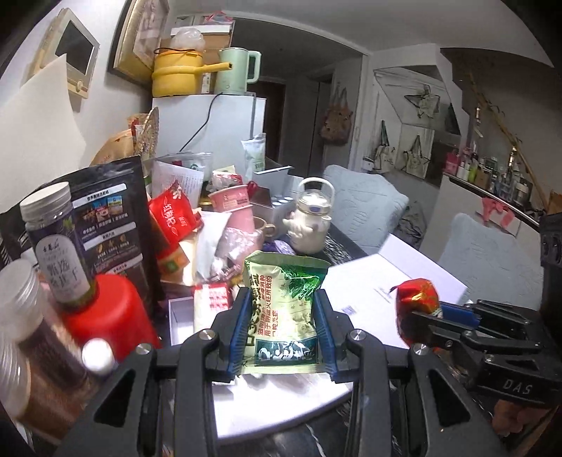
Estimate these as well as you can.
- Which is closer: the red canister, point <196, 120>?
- The red canister.
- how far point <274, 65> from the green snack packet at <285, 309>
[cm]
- About 342.9 cm.
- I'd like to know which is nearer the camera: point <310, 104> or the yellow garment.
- I can't see the yellow garment here.
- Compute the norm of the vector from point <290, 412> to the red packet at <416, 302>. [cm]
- About 22.5 cm.
